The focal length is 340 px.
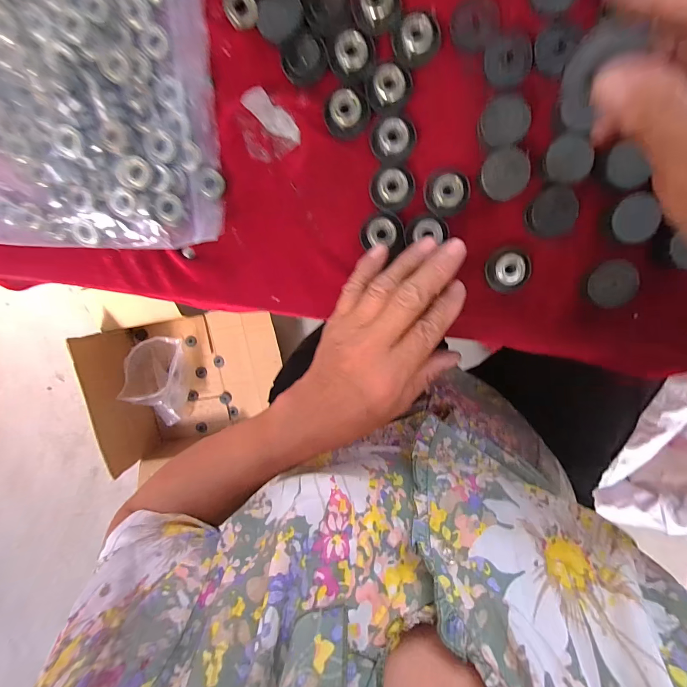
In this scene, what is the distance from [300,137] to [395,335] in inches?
6.70

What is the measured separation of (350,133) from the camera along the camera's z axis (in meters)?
0.253

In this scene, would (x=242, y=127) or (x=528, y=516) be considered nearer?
(x=528, y=516)

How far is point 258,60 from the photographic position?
0.246 metres

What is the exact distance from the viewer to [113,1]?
0.235 meters

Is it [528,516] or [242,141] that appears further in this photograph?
[242,141]

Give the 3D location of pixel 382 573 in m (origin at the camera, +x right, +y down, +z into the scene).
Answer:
(0.024, 0.139, 0.206)

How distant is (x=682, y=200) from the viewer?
0.498ft

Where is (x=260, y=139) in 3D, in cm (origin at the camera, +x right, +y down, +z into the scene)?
(-6.3, -15.5, 25.8)

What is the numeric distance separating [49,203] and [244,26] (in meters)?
0.191

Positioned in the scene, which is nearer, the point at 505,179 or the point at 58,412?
the point at 505,179

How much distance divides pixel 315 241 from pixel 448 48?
0.533 ft

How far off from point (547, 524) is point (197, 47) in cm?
41.4

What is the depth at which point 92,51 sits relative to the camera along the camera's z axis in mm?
238

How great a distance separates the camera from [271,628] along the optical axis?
0.172 meters

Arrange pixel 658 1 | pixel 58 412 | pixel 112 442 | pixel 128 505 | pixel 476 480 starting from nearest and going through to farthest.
pixel 658 1 < pixel 476 480 < pixel 128 505 < pixel 112 442 < pixel 58 412

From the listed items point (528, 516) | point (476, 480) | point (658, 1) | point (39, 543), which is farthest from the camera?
point (39, 543)

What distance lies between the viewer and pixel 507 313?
0.277 metres

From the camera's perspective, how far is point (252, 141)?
0.258 metres

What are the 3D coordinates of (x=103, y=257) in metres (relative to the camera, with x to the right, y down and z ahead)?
(-0.192, -0.068, 0.272)

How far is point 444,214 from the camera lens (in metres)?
0.254

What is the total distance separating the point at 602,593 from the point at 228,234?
1.110 feet

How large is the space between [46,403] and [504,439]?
4.155ft
